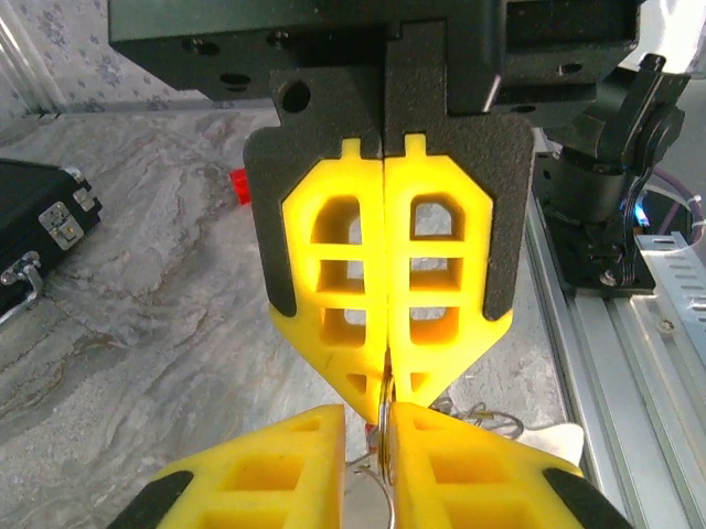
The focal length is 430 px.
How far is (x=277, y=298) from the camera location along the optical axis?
0.094m

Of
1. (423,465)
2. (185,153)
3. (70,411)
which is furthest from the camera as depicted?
(185,153)

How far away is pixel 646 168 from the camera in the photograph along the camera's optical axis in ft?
1.032

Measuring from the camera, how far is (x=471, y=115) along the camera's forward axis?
75mm

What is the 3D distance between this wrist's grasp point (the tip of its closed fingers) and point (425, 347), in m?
0.022

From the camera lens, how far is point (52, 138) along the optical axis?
602 mm

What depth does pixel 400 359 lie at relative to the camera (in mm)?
96

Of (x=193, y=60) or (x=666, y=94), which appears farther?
(x=666, y=94)

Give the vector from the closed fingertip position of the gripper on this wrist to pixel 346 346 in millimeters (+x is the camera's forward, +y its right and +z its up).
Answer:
(4, -4, 17)

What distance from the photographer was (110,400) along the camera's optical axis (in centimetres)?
30.9

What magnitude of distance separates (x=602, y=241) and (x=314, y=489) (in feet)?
1.236

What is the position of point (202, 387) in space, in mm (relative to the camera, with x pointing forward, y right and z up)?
(312, -113, -88)

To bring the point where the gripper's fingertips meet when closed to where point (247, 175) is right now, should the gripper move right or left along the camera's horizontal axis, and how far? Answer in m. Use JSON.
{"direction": "left", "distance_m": 0.023}

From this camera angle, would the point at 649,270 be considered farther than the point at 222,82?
Yes

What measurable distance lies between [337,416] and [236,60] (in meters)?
0.072

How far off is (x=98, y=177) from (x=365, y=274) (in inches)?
21.49

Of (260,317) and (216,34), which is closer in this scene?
(216,34)

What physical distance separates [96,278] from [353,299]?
390 mm

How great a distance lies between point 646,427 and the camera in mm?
270

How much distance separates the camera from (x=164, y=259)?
1.344 ft

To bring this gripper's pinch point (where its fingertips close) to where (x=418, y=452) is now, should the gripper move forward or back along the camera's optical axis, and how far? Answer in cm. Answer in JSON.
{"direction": "back", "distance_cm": 2.4}

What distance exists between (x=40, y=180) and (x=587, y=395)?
1.604 ft

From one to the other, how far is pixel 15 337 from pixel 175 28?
0.390 m

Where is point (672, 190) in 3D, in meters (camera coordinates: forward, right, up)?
(0.424, 0.311, 0.075)

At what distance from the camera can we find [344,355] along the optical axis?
9.7 centimetres

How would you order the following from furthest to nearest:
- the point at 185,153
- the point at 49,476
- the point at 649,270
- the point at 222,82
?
the point at 185,153, the point at 649,270, the point at 49,476, the point at 222,82

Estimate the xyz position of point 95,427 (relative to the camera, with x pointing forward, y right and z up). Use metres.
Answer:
(0.295, -0.181, -0.112)
